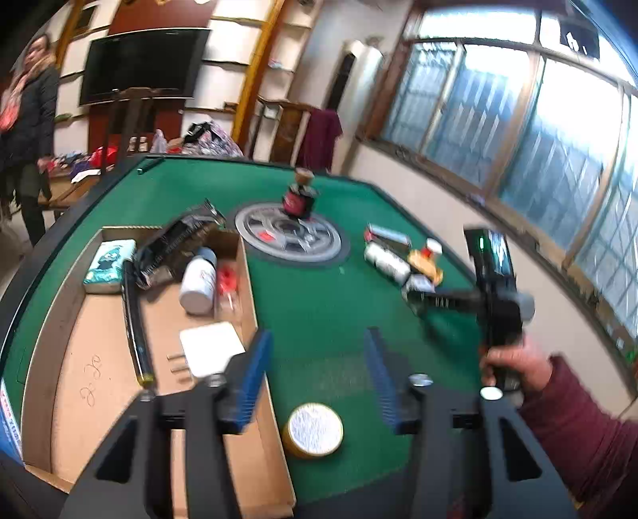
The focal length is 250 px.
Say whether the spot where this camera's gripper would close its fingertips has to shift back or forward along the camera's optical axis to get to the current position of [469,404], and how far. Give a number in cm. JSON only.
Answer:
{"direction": "back", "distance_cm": 7.0}

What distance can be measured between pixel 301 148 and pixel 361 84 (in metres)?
1.000

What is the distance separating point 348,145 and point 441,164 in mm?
893

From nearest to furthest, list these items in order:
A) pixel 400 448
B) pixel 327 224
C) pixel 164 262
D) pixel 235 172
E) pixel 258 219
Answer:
pixel 400 448
pixel 164 262
pixel 258 219
pixel 327 224
pixel 235 172

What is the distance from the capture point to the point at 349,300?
1.069 feet

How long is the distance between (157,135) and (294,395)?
206.5 centimetres

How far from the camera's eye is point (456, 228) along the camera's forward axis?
1255 millimetres

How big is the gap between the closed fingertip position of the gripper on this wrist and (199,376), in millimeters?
103

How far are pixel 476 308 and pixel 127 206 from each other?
563mm

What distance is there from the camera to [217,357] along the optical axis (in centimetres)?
17.5

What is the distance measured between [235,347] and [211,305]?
0.060m

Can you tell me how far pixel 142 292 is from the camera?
22.0 cm

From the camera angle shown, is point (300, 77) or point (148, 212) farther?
point (300, 77)

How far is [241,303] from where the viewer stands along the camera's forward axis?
0.251 m

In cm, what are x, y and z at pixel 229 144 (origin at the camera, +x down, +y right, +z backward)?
(-101.3, -72.3, -172.0)

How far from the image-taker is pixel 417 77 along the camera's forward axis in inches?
63.00

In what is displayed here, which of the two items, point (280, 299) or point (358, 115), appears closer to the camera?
point (280, 299)

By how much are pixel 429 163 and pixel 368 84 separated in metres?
0.901

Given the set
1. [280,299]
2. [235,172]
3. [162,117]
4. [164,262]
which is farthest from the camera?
[162,117]

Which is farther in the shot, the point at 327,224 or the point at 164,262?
the point at 327,224

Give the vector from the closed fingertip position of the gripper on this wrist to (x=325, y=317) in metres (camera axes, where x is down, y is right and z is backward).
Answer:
(0.024, 0.009, -0.157)

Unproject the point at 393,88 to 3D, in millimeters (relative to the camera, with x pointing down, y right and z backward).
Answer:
(-1641, 686, -1705)

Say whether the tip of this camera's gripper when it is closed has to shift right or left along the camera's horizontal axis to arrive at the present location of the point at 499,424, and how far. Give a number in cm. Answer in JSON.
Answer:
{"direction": "right", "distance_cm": 5.4}

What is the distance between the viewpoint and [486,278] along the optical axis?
0.221m

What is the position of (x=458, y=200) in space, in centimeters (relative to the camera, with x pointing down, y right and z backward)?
(-40.3, 82.4, -123.3)

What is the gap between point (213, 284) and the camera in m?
0.235

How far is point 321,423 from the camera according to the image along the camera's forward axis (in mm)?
147
